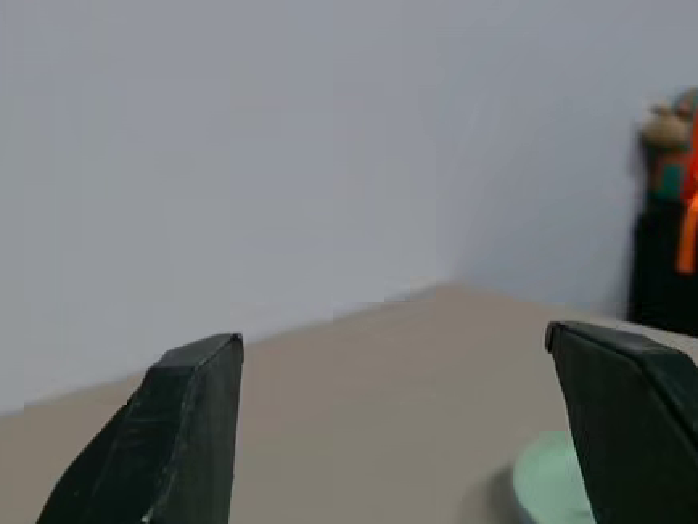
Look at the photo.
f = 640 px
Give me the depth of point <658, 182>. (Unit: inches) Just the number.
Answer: 45.3
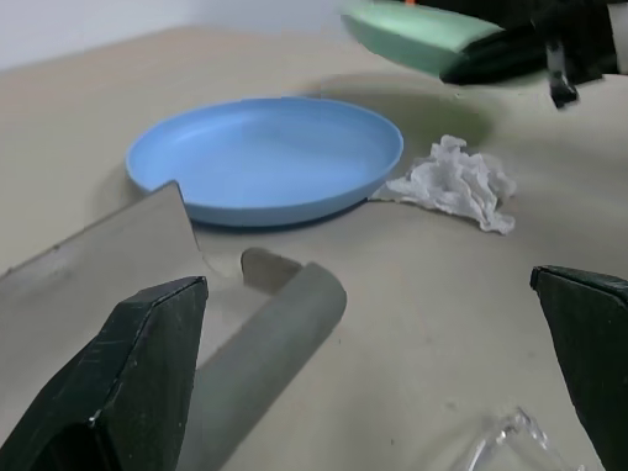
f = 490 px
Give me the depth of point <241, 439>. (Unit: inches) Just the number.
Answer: 6.1
